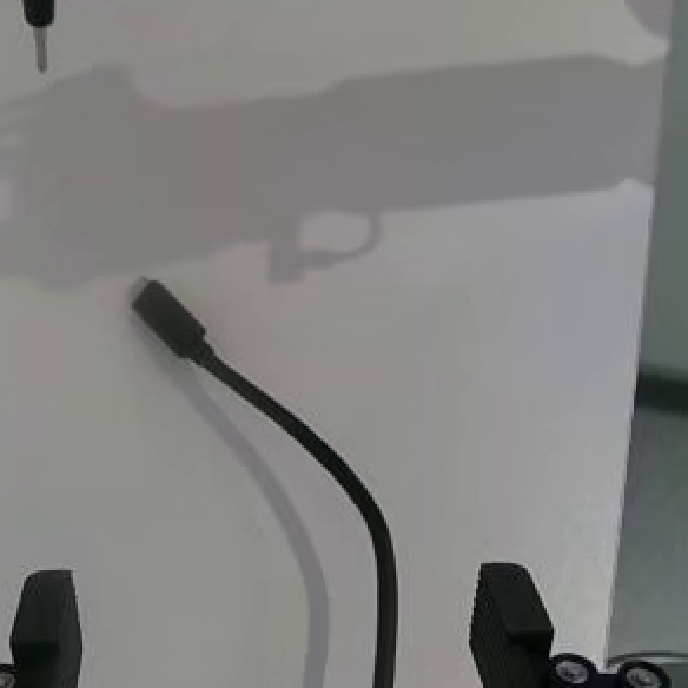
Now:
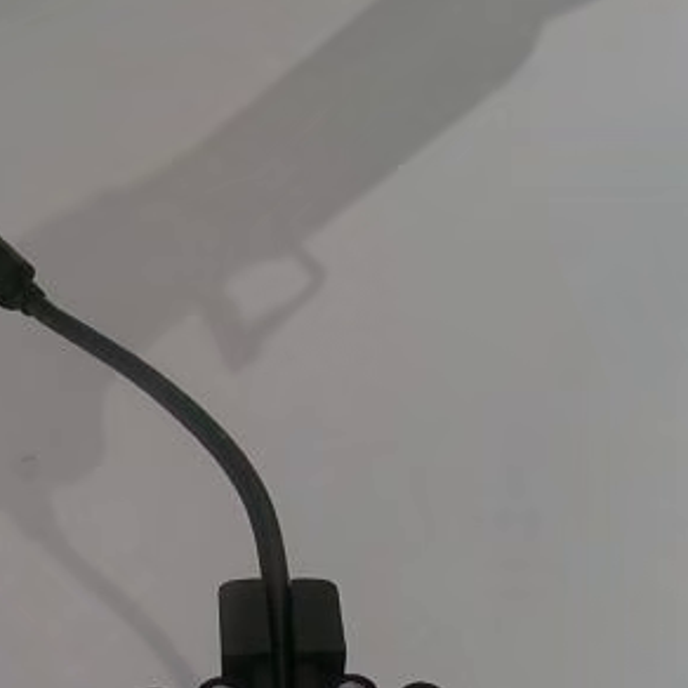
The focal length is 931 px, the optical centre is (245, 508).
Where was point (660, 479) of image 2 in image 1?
[467, 450]
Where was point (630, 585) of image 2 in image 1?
[420, 523]
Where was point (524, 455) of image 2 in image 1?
[365, 401]
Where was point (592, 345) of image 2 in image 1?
[443, 332]
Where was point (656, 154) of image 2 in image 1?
[535, 203]
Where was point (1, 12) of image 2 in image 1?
out of view
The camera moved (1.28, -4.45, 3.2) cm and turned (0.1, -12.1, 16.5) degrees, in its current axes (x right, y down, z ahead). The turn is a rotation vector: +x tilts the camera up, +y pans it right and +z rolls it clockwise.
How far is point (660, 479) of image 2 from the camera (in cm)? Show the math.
In image 1: (467, 450)
Lens distortion: small
Corrected for the turn = (467, 450) rotated by (-0.1, 12.1, -16.5) degrees = (658, 353)
Shift in y = 353 − 479 = -126 px
Pixels from centre = 353 − 508 = -155 px
Depth = (focal length × move down − pixels from centre × move ahead) ÷ shift = (931 × (-4.45) − (-155) × 3.2) ÷ (-126) = (-4142.95 − (-496)) ÷ (-126) = -3646.95 ÷ (-126) = 28.9 cm
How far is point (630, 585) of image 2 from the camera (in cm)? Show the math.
In image 1: (420, 523)
Lens distortion: small
Corrected for the turn = (420, 523) rotated by (-0.1, 12.1, -16.5) degrees = (629, 443)
Shift in y = 443 − 585 = -142 px
Pixels from centre = 443 − 508 = -65 px
Depth = (focal length × move down − pixels from centre × move ahead) ÷ shift = (931 × (-4.45) − (-65) × 3.2) ÷ (-142) = (-4142.95 − (-208)) ÷ (-142) = -3934.95 ÷ (-142) = 27.7 cm
